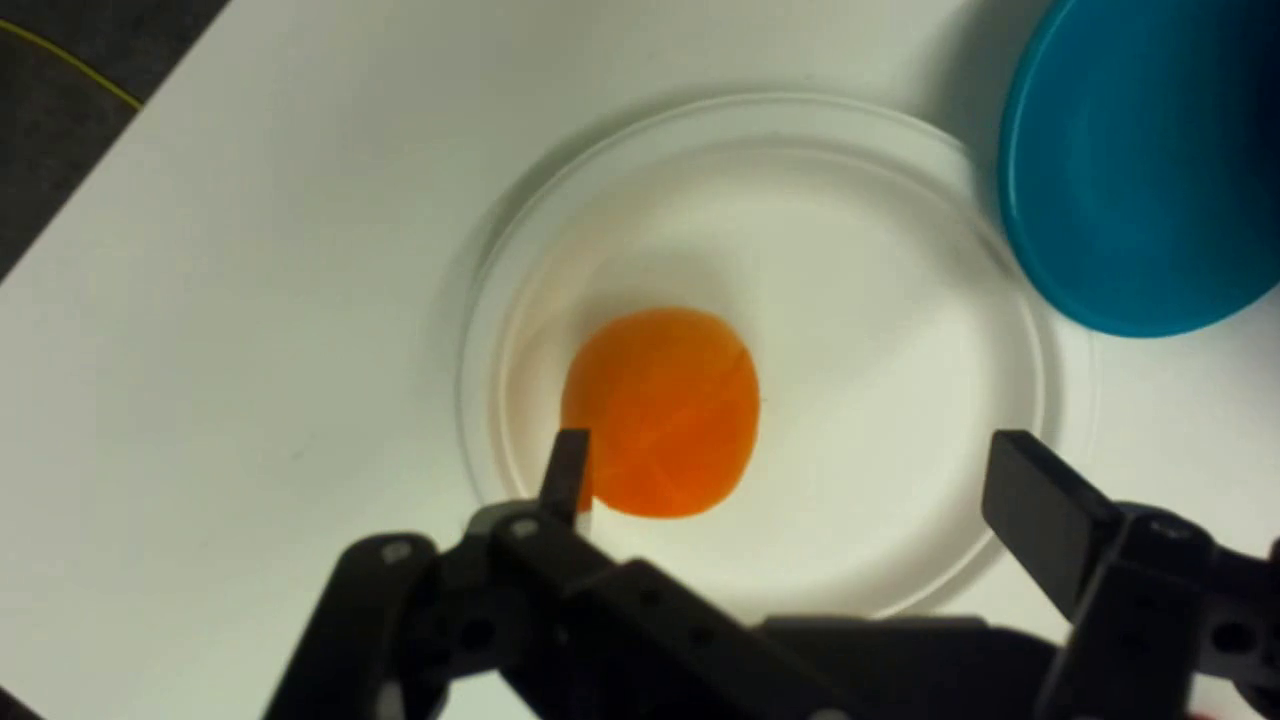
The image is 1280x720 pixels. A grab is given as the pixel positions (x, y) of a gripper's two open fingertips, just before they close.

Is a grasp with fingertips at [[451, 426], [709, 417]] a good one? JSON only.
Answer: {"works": false, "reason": "finger_hits_object"}

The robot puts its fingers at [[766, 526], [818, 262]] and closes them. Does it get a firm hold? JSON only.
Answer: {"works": false, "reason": "slips"}

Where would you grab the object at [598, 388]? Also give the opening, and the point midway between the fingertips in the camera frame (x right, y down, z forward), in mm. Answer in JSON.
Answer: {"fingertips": [[532, 362], [796, 420]], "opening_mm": 74, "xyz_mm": [6, 8, 202]}

